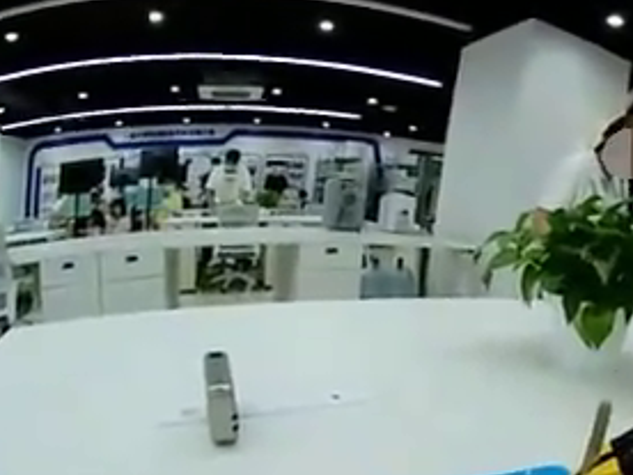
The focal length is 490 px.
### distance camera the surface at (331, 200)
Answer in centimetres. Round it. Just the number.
362

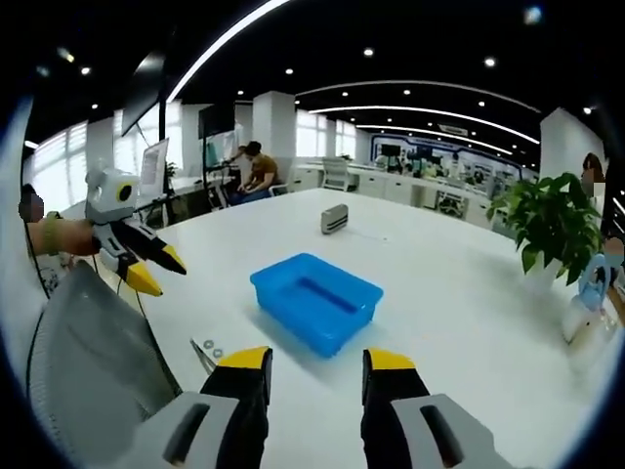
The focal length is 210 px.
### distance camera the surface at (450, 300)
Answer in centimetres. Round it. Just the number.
33

